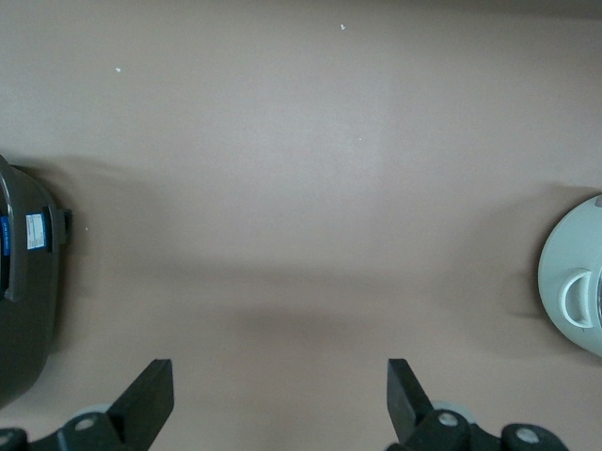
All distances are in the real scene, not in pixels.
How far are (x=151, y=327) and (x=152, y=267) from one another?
0.097m

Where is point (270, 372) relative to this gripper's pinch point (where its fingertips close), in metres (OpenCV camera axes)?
(-0.043, 0.166, 0.415)

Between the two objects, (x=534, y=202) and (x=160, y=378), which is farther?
(x=534, y=202)

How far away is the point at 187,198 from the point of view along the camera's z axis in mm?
556

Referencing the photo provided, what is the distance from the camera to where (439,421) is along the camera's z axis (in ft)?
0.341

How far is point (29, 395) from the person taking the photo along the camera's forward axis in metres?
0.585

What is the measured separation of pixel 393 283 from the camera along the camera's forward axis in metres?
0.566

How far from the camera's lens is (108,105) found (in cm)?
54.4

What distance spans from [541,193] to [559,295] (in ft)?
0.540

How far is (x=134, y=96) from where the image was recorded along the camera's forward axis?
54.2 centimetres

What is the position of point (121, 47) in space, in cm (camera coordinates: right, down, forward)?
(-27.0, -27.1, 53.6)

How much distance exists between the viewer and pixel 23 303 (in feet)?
1.505

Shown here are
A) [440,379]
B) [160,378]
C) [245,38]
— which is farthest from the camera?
[440,379]

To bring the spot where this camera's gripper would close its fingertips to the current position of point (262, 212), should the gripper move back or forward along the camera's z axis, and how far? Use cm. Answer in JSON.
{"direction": "forward", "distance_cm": 39.3}

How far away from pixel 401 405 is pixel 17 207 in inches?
18.98

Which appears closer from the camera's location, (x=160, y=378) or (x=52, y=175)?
(x=160, y=378)

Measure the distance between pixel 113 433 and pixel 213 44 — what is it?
54.9 centimetres

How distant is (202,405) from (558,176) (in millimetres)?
661

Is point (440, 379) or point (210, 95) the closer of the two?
point (210, 95)

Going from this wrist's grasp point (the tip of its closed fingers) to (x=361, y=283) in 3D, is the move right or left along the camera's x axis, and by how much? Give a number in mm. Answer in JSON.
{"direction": "right", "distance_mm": 100}

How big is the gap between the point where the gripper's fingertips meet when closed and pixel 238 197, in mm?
416

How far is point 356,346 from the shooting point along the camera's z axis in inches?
22.62

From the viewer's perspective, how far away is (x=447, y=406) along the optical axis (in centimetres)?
56.7

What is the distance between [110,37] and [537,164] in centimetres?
66.7

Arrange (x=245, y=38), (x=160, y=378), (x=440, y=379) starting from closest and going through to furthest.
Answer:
(x=160, y=378)
(x=245, y=38)
(x=440, y=379)

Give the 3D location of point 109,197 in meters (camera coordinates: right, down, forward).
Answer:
(-0.298, -0.049, 0.556)

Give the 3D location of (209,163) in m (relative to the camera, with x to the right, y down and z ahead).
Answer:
(-0.143, -0.099, 0.551)
